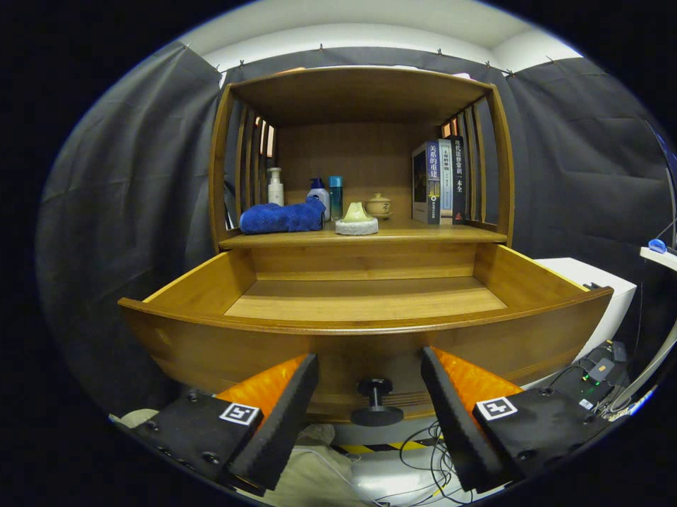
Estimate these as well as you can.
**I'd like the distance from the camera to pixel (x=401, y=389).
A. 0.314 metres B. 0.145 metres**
B.

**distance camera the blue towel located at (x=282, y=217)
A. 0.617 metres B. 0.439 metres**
B.

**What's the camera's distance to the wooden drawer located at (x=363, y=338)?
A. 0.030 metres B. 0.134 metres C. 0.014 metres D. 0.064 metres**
B.

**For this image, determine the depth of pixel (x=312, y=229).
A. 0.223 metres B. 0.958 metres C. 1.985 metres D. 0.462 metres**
D.

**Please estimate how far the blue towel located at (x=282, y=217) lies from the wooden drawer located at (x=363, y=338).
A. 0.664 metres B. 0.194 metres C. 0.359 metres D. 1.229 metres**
C.

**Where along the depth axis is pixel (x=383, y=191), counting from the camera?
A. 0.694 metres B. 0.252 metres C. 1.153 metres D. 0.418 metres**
A.

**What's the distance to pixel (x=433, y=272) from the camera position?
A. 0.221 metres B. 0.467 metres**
B.

